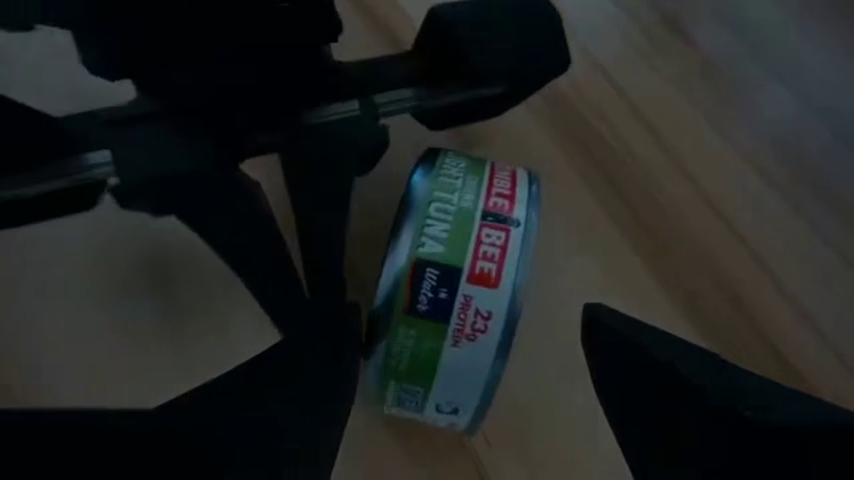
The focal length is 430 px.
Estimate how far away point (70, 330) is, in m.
0.173
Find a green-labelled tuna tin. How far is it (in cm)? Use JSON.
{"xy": [446, 312], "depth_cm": 10.6}
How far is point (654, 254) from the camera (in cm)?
20.3
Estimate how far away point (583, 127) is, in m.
0.224
